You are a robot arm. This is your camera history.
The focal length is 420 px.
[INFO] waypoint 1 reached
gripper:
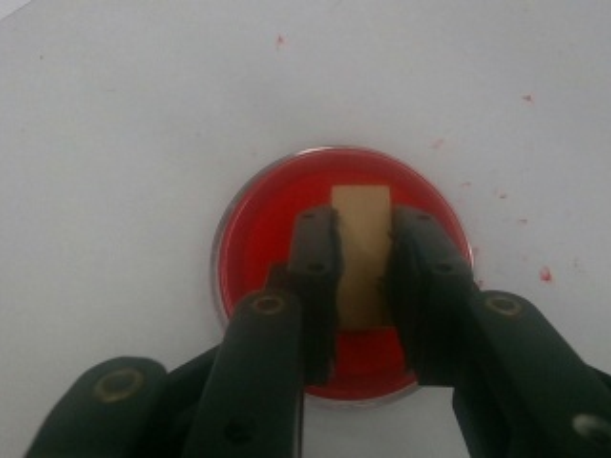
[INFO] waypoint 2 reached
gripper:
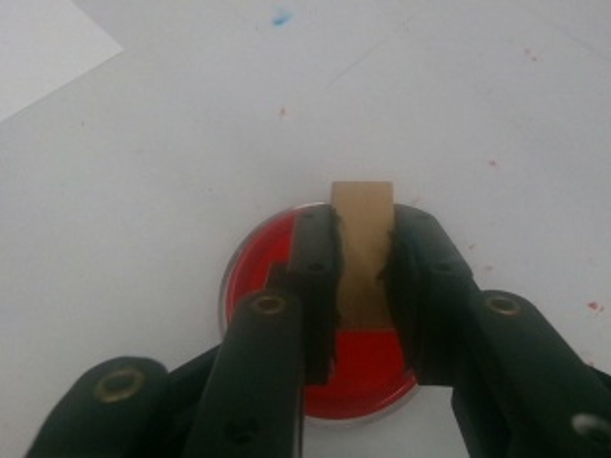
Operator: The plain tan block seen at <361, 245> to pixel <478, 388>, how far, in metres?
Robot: 0.046 meters.
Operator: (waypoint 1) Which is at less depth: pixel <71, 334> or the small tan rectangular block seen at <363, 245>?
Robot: The small tan rectangular block seen at <363, 245>.
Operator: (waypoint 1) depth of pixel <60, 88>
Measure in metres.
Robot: 0.150 meters.
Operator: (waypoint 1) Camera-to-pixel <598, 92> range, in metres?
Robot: 0.167 meters.
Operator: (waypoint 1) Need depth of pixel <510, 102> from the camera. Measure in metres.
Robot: 0.162 meters.
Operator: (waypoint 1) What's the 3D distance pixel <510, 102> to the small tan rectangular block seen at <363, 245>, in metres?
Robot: 0.106 meters.
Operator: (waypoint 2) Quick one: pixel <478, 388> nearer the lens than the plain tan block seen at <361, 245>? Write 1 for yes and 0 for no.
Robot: 1
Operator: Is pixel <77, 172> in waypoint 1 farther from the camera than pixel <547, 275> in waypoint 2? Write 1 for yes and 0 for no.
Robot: 0
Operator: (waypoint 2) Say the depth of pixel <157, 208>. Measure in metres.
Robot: 0.170 meters.
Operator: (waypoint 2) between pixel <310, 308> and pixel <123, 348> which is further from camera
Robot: Pixel <123, 348>.
